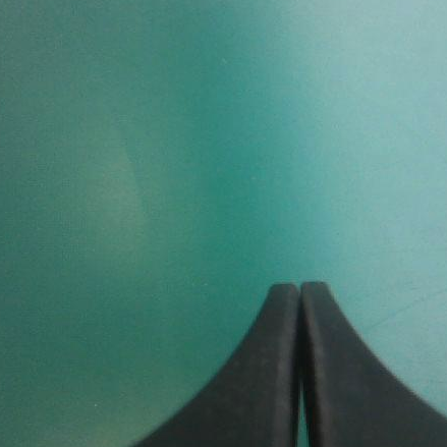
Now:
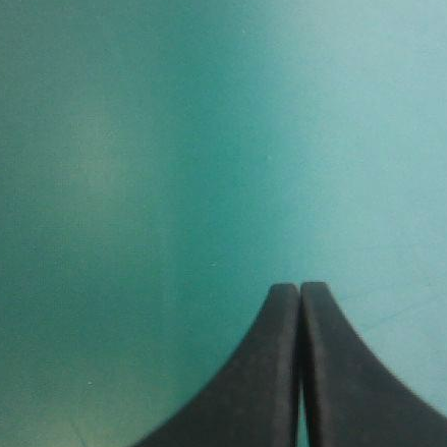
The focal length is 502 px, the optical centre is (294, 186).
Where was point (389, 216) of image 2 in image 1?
[373, 226]
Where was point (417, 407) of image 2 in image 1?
on the gripper
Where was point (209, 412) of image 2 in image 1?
on the gripper
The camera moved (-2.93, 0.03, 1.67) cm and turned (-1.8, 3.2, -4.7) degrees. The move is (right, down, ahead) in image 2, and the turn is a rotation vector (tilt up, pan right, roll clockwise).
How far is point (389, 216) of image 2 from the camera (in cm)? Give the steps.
Same point in image 1: (373, 226)
Lens distortion: small
Without the rotation = (373, 226) rotated by (1.8, -3.2, 4.7) degrees = (342, 215)
Disparity in x = 342 - 389 = -47 px
Pixels from centre = 342 - 294 = 48 px
Depth = (focal length * move right - pixels from centre * move ahead) / disparity = (502 * (-2.93) - 48 * 1.67) / (-47) = (-1470.86 - 80.16) / (-47) = -1551.02 / (-47) = 33.0 cm
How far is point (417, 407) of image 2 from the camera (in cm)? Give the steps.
Same point in image 1: it moves with the camera, so can't triangulate
Estimated depth: about 6.9 cm
